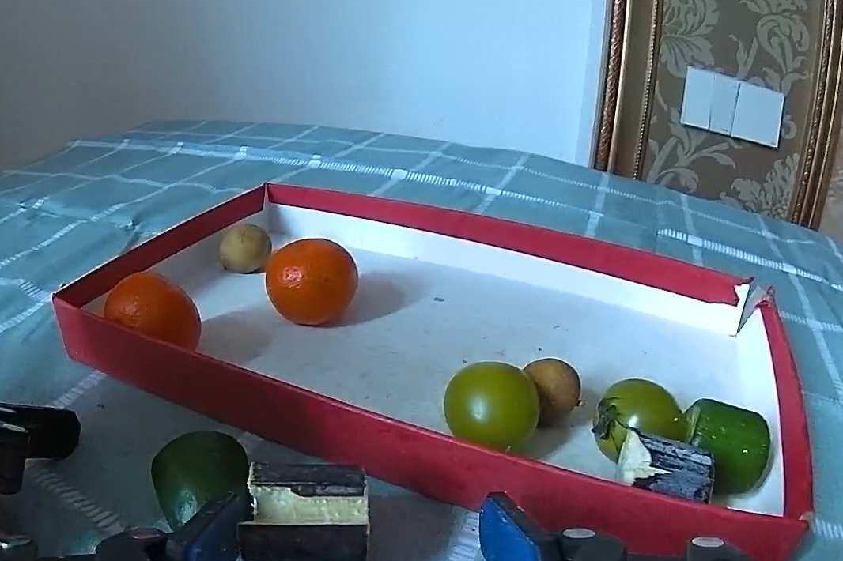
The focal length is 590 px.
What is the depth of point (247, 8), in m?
0.829
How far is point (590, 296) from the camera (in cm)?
31.9
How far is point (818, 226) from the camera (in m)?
0.785
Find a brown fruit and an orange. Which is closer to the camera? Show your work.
Brown fruit: pixel (557, 383), depth: about 21.7 cm
Orange: pixel (311, 276), depth: about 27.1 cm
Depths: 21.7 < 27.1
Closer to the camera: brown fruit
